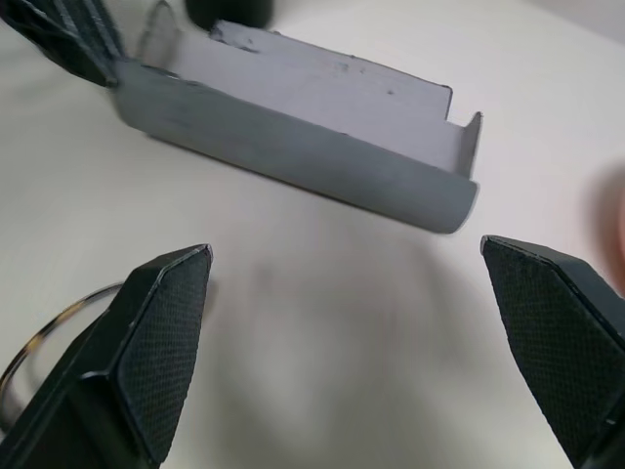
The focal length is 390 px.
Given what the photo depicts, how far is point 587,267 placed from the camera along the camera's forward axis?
0.073 metres

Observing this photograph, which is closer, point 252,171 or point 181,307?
point 181,307

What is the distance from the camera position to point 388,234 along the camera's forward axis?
0.575 ft

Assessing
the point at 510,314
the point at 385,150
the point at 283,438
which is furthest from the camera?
the point at 385,150

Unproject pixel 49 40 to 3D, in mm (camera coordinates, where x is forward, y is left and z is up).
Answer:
(145, 97, 73)

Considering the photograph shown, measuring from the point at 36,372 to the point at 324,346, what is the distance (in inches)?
3.70

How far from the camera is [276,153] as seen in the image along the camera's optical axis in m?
0.163

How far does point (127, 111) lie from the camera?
16.4cm

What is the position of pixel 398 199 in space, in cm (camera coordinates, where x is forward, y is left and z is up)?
(16.4, -3.9, 1.4)

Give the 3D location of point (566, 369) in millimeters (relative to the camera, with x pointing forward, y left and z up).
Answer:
(67, -46, -24)

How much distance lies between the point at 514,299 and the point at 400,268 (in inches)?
3.10

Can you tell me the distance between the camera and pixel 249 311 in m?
0.144

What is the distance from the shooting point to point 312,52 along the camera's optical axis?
0.724ft

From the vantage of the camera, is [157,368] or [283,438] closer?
[157,368]

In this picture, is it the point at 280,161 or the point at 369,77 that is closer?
the point at 280,161

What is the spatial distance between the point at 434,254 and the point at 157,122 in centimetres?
13.3

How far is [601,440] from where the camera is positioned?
6.0 cm

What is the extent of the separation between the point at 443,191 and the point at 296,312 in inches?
3.02

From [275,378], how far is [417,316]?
2.30 inches

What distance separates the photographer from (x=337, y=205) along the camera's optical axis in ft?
0.593

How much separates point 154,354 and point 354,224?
12.2 cm

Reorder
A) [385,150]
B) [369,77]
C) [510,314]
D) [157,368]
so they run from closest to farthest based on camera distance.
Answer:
1. [157,368]
2. [510,314]
3. [385,150]
4. [369,77]

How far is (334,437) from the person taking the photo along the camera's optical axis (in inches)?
4.89
